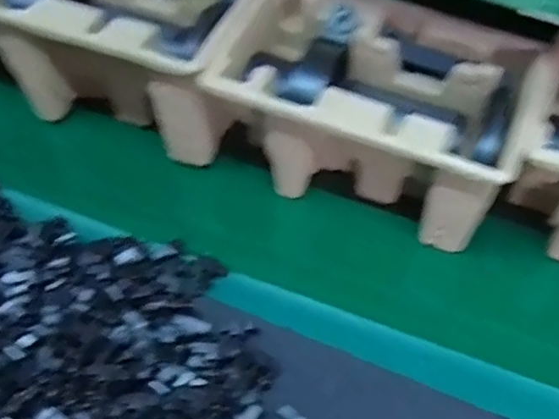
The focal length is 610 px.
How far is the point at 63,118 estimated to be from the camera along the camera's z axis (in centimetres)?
57.4

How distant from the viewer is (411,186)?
492mm

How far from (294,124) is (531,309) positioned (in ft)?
0.855

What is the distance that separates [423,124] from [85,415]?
288 mm

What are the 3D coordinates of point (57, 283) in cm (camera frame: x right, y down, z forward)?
(-15.3, 5.5, 43.8)

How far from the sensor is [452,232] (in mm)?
466

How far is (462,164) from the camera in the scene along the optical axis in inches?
16.23

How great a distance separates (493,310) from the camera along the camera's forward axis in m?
0.524

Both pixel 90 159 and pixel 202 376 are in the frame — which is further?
pixel 90 159

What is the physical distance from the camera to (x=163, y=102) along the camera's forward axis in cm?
48.3

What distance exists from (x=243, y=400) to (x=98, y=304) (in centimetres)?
11.8

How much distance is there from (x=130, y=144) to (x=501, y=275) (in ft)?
1.151

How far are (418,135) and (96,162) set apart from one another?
0.314 meters

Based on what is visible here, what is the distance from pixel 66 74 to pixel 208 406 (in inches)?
12.22

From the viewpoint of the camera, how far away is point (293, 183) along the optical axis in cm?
50.5

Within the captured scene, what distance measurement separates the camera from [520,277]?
1.691 feet

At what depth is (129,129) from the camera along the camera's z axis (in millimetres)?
573

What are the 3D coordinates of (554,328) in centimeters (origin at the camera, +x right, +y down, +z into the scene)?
(24.2, 10.4, 50.9)

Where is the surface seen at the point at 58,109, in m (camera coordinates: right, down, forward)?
(-0.187, -0.081, 0.566)
